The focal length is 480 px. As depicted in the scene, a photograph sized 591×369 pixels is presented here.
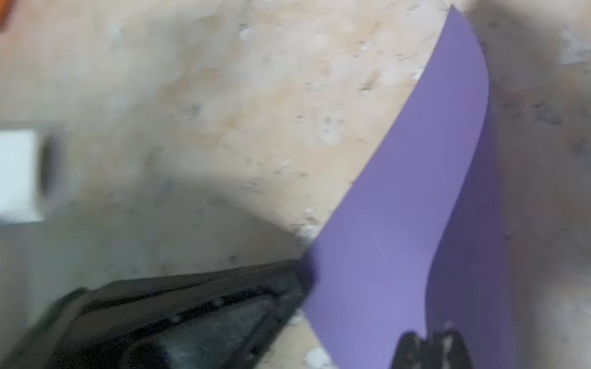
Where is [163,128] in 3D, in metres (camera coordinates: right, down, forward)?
(-0.073, -0.033, 0.304)

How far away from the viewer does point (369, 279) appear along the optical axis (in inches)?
7.72

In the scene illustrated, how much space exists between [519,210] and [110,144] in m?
0.266

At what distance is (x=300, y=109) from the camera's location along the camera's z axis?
0.755 ft

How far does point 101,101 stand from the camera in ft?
1.143

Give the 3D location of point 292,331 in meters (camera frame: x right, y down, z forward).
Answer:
(0.002, 0.060, 0.237)

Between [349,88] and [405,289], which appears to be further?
[349,88]

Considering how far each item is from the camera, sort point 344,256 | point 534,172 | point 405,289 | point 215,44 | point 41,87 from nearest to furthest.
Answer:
1. point 534,172
2. point 405,289
3. point 344,256
4. point 215,44
5. point 41,87

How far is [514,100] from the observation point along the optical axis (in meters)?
0.159

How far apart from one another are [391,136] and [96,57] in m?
0.244

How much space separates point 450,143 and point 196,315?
114mm

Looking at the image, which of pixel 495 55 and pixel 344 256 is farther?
pixel 344 256

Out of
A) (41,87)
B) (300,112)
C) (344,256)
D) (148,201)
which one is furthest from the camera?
(41,87)

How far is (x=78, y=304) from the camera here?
0.219 meters

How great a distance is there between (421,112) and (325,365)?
112 mm

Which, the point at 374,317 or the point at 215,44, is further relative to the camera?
the point at 215,44

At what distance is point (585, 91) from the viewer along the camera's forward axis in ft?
0.466

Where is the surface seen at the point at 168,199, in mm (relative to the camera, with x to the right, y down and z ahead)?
(-67, 5, 300)

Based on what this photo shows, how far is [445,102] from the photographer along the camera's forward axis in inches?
6.46

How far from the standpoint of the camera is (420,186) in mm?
175

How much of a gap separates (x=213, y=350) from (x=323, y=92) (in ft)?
0.351

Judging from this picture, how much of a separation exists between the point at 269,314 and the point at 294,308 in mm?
10

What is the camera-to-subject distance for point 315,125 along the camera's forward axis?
0.224 metres
